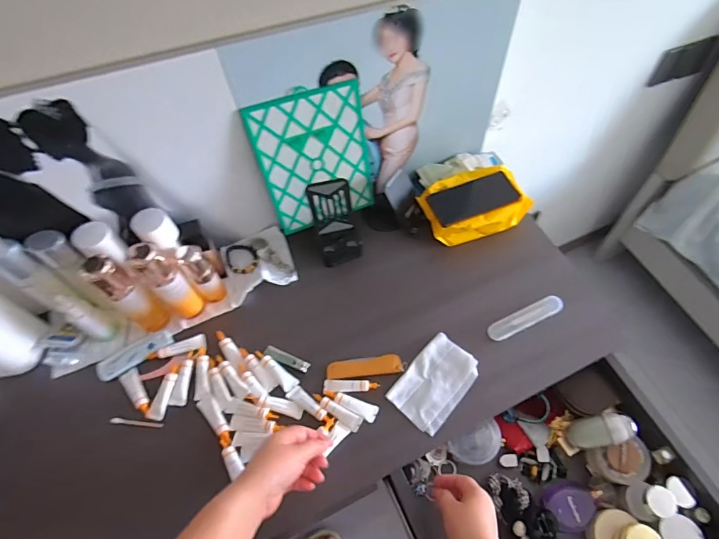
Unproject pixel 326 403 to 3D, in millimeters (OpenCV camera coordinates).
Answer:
(-45, 198, 612)

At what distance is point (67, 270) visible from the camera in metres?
0.65

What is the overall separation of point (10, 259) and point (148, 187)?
0.19 metres

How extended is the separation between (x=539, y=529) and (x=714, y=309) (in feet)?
3.72

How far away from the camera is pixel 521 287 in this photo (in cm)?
70.3

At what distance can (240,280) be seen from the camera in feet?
2.48

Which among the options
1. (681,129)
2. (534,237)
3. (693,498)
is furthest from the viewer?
(681,129)

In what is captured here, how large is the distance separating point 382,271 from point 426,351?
0.17m

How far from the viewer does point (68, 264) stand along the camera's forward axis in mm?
651

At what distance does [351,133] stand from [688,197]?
3.595ft

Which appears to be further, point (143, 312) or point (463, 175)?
point (463, 175)

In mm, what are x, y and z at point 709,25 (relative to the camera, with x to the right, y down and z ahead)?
(859, -597, 956)

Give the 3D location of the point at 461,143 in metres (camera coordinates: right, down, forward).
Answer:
(0.206, -0.248, 0.819)

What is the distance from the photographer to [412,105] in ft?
2.28

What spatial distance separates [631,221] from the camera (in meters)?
1.40

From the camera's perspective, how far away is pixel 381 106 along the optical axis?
0.67m

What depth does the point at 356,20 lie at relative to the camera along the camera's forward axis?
55.8 cm

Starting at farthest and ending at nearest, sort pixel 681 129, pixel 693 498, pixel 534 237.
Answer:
pixel 681 129 → pixel 534 237 → pixel 693 498

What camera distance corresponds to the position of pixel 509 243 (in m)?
0.76

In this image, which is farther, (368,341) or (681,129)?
(681,129)

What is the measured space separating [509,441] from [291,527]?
36.0 centimetres

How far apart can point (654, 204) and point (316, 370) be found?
1.26 metres

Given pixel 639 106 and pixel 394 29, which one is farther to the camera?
pixel 639 106
